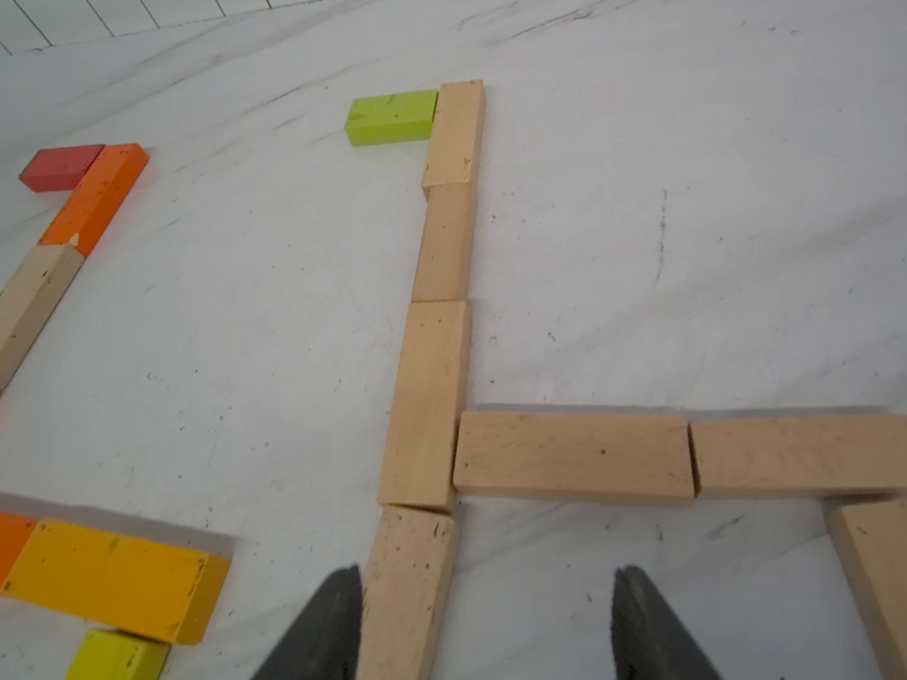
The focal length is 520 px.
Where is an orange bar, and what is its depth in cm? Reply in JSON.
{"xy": [87, 212], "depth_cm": 34.7}
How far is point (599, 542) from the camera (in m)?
0.197
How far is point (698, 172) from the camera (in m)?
0.285
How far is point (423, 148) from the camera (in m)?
0.337
